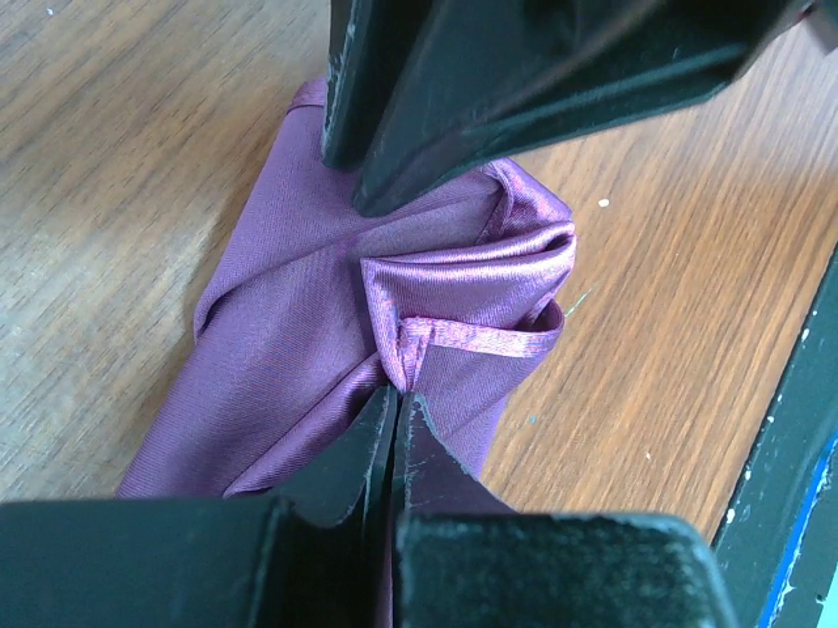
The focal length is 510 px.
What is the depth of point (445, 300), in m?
0.143
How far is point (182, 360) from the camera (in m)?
0.131
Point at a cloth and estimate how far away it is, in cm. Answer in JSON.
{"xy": [327, 301], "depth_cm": 13.9}
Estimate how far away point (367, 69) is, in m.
0.092
